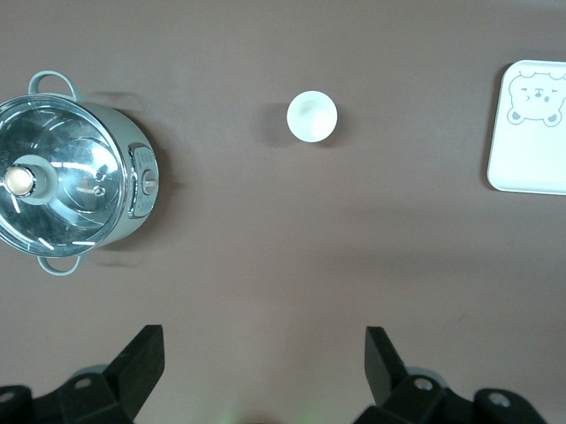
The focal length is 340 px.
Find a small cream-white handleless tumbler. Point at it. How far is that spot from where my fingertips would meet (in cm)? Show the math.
Where the fingertips would meet: pixel (264, 345), depth ≈ 16.4 cm
Small cream-white handleless tumbler: pixel (311, 112), depth ≈ 54.6 cm
Forward = object depth - fingertip depth = 54.6 - 16.4 = 38.2 cm
Right of the fingertips ≈ 5.2 cm
Down from the fingertips ≈ -22.7 cm
Distance = sqrt(forward^2 + right^2 + down^2) = sqrt(38.2^2 + 5.2^2 + (-22.7)^2) = 44.7 cm
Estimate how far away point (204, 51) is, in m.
0.596
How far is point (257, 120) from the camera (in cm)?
61.2
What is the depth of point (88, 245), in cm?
52.8
